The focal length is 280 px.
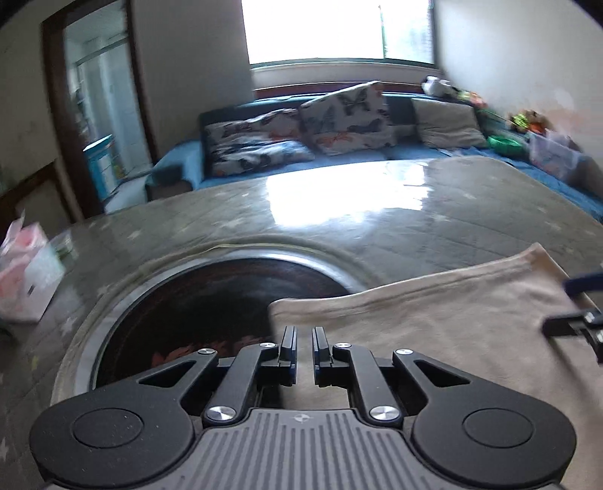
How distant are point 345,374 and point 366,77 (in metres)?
2.81

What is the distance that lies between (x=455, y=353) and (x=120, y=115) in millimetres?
4313

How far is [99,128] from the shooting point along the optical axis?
2663 mm

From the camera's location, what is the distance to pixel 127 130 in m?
2.96

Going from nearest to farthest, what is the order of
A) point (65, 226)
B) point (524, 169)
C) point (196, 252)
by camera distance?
1. point (196, 252)
2. point (524, 169)
3. point (65, 226)

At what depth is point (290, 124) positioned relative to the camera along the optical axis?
160.7 cm

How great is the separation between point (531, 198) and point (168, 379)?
1.732ft

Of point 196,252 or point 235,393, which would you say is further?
point 196,252

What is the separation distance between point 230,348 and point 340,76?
8.753ft

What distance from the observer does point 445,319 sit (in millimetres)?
185

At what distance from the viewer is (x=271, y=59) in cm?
205.0

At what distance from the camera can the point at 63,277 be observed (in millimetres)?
280

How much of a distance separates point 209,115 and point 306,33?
1379 mm

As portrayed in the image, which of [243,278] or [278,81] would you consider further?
[278,81]

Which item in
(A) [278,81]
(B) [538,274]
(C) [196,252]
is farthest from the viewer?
(A) [278,81]

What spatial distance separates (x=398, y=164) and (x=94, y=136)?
12.765 feet

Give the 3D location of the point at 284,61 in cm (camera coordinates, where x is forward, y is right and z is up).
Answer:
(206.3, -16.5, 186.5)

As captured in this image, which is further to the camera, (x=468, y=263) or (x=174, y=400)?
(x=468, y=263)

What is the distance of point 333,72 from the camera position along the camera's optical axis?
2.10m

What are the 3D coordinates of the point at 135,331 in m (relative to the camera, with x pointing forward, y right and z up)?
(0.207, -0.144, -0.057)

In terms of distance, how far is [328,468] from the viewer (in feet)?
0.15

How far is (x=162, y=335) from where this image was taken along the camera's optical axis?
8.00 inches

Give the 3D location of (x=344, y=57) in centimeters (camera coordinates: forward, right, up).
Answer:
(212.8, 39.8, 199.6)
